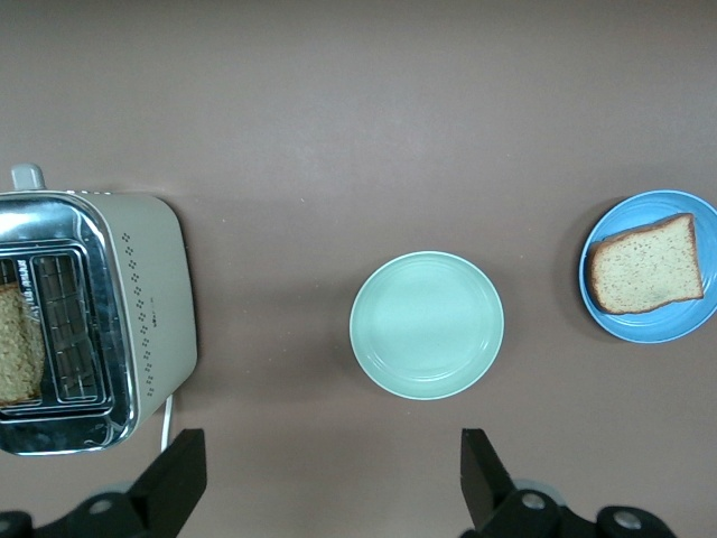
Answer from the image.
vector from the fingertips to the toaster, camera axes (x right, y forward, z up), in meters?

-0.230, 0.221, 0.072

